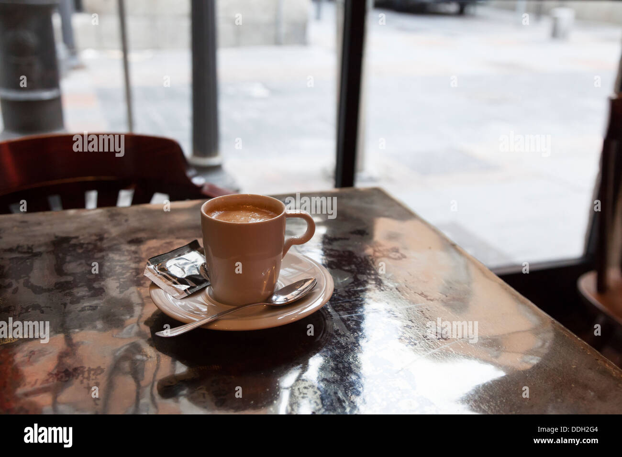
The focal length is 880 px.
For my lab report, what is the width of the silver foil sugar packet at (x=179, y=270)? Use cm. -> Just about 5.1 cm.
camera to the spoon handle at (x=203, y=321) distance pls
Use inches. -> Looks like 25.3 in.
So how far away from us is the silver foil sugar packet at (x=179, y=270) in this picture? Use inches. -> I'd estimate 28.2 in.
